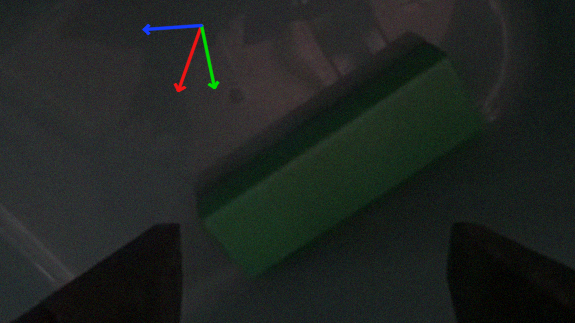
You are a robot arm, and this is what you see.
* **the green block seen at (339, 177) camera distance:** 20cm
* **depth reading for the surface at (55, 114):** 19cm
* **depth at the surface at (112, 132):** 20cm
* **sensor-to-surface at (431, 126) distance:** 20cm
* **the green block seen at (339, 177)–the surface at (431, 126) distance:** 3cm
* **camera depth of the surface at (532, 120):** 21cm
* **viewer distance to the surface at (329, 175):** 20cm
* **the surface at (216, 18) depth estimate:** 19cm
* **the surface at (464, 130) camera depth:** 21cm
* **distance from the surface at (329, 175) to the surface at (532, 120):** 7cm
